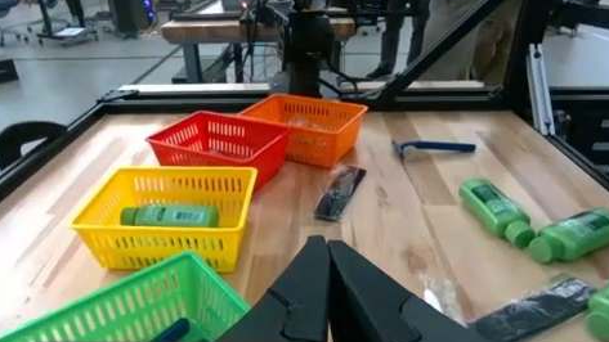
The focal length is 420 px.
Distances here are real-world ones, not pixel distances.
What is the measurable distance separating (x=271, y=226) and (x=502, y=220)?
0.881ft

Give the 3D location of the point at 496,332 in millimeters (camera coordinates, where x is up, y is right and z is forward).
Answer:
(-138, 164, 353)

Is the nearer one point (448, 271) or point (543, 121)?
point (448, 271)

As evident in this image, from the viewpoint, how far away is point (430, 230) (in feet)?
1.648

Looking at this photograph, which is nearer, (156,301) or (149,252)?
(156,301)

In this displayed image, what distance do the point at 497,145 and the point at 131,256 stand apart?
1.993 feet

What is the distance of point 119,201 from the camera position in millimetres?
499

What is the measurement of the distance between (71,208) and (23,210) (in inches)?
2.65

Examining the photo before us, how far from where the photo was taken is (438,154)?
0.693 metres

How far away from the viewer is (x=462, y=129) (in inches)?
31.43

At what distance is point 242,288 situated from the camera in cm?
41.4

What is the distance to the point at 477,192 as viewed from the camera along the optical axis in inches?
21.09

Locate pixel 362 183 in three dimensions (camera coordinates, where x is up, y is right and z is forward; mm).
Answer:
(-19, 83, 610)

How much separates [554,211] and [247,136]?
1.440 feet

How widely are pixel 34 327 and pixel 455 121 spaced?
2.509 ft

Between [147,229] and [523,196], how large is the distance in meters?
0.483

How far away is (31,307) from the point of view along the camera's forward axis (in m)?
0.388

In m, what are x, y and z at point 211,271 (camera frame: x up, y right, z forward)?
(-0.083, -0.076, 0.333)

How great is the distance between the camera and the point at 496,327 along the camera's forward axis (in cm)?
35.9

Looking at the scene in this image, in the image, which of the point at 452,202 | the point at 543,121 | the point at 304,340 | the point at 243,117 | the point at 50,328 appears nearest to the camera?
the point at 304,340

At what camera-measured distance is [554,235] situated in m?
0.443

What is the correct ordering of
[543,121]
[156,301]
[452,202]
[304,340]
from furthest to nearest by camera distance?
[543,121] > [452,202] > [156,301] > [304,340]

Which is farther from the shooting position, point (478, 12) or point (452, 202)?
point (478, 12)
